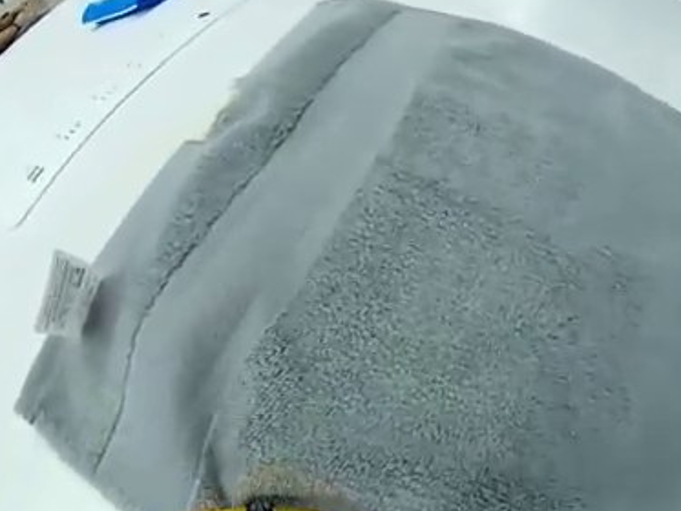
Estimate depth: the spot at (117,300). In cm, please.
It's roughly 13.9 cm from the lens.
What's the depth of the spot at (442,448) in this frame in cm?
I'd say 10.4 cm.
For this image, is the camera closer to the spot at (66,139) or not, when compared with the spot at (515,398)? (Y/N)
N
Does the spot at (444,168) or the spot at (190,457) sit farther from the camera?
The spot at (444,168) is farther.
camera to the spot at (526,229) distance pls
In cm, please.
Somewhere near 14.3 cm.
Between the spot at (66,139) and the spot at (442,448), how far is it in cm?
roughly 30.3 cm
